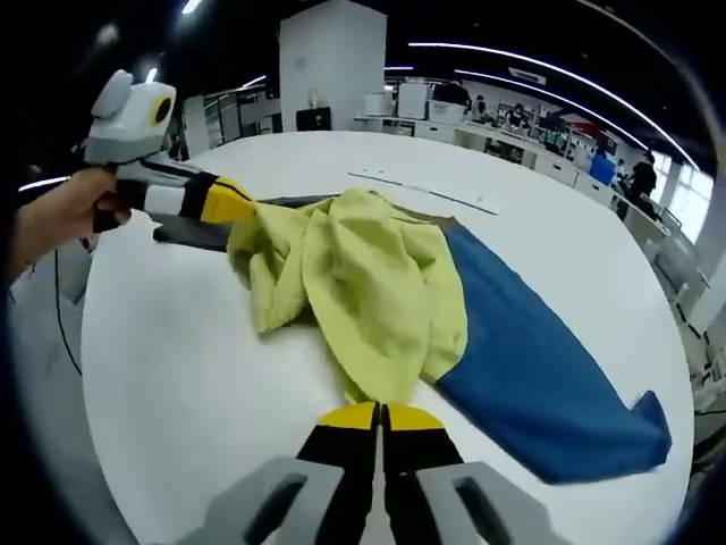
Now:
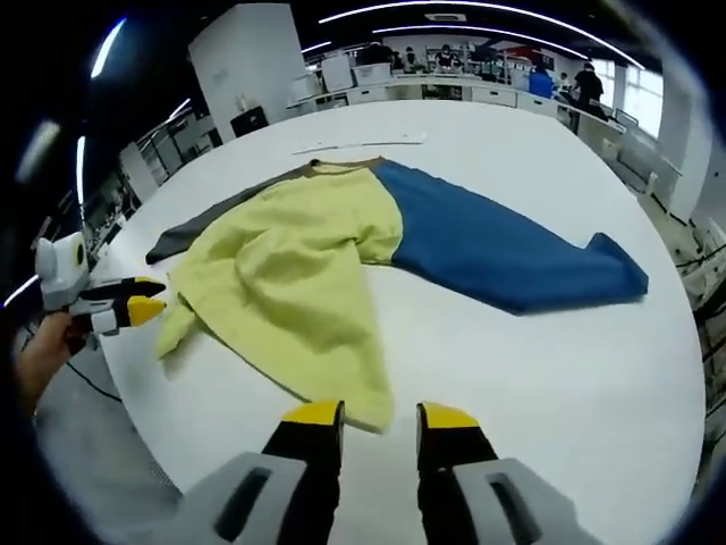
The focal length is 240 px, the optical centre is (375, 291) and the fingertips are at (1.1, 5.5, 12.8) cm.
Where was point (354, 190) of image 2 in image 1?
[423, 253]
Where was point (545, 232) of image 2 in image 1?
[601, 378]
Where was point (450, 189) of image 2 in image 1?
[525, 292]
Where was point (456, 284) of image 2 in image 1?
[498, 429]
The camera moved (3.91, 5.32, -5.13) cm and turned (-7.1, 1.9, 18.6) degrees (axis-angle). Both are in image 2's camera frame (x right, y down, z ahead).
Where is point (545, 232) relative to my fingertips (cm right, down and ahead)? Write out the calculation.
In image 1: (601, 378)
Lens distortion: too large to triangulate
Depth by eye ≈ 19.7 cm
Right of the camera ≈ 17.5 cm
Down from the camera ≈ -6.1 cm
Offset = (right, down, depth) - fingertips = (17.5, -6.1, 19.7) - (1.1, 5.5, 12.8) = (16.4, -11.6, 6.9) cm
Would closing now pinch that exact spot? no
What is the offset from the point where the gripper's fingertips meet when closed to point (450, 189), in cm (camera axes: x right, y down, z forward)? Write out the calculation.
In image 1: (525, 292)
Lens distortion: too large to triangulate
Depth by eye ≈ 26.0 cm
Right of the camera ≈ 9.1 cm
Down from the camera ≈ -12.3 cm
Offset = (right, down, depth) - fingertips = (9.1, -12.3, 26.0) - (1.1, 5.5, 12.8) = (8.0, -17.8, 13.2) cm
Would closing now pinch that exact spot? no
